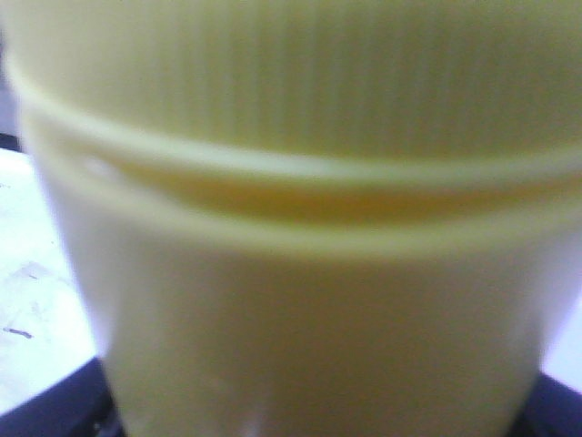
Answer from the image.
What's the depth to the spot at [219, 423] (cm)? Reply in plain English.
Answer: The spot at [219, 423] has a depth from the camera of 8.5cm.
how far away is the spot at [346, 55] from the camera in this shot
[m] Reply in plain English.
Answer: The distance between the lens and the spot at [346, 55] is 0.179m.
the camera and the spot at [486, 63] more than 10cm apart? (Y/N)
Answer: Y
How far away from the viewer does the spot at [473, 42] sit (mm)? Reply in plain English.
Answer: Relative to the camera, the spot at [473, 42] sits at a depth of 180mm.
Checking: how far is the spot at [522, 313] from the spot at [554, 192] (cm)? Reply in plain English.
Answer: A straight line from the spot at [522, 313] to the spot at [554, 192] would be 7.1cm long.
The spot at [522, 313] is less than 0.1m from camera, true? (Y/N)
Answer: N
